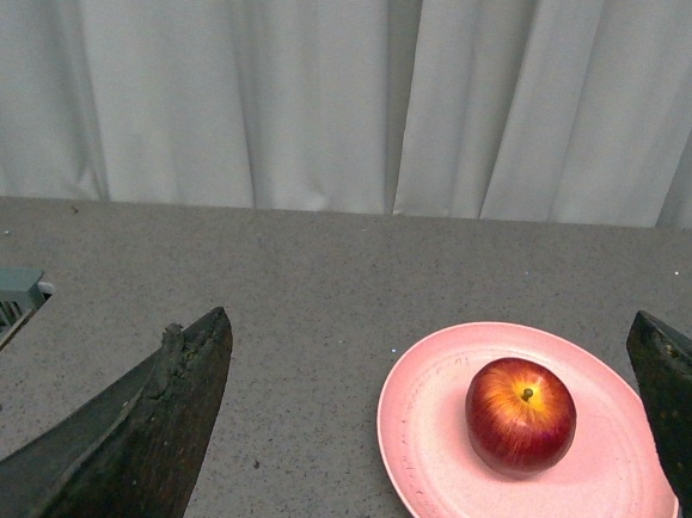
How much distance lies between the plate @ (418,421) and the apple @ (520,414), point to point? Roughly 98mm
